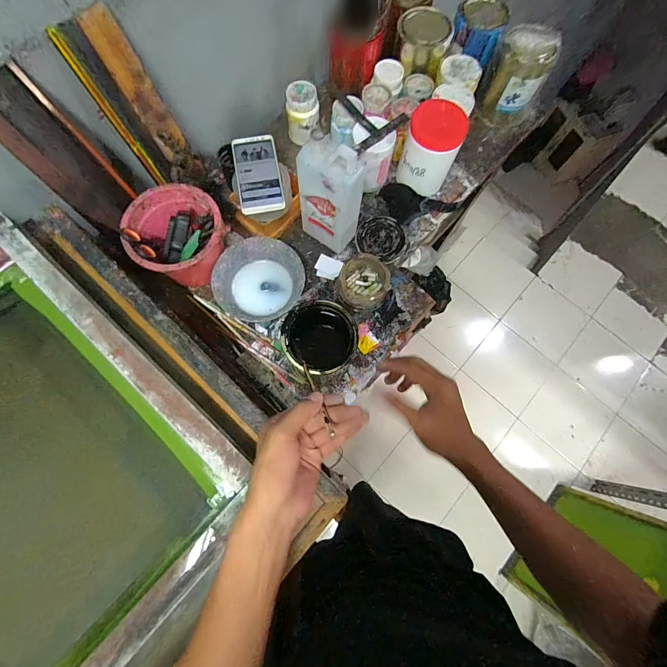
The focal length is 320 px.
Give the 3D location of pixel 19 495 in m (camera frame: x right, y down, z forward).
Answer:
(-0.379, 0.195, 0.392)

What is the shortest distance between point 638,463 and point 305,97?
68.00 inches

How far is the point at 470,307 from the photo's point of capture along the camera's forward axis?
1.425m

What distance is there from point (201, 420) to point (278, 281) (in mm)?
307

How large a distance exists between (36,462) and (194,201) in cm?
42.9

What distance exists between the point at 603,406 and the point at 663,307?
20.83 inches

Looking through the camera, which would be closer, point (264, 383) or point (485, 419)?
point (264, 383)

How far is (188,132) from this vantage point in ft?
2.191

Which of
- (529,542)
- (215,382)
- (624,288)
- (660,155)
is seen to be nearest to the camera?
(529,542)

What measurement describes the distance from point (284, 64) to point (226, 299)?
606 millimetres

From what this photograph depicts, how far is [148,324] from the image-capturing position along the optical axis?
447mm

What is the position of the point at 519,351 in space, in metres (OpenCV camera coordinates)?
(0.827, 0.081, 1.445)

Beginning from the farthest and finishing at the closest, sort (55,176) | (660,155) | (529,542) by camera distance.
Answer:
(660,155), (55,176), (529,542)

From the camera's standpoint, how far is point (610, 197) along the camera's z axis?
168.1 centimetres

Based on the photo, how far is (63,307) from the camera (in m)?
0.398

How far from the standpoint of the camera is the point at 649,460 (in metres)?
1.290

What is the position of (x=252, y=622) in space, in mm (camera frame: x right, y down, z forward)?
(-66, 236, 265)

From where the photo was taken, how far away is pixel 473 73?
644 millimetres

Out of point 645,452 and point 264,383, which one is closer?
point 264,383

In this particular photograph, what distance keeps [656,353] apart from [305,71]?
1.777 meters

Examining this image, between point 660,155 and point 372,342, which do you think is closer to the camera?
point 372,342

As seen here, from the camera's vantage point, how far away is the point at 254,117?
777mm

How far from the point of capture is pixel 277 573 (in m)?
0.286
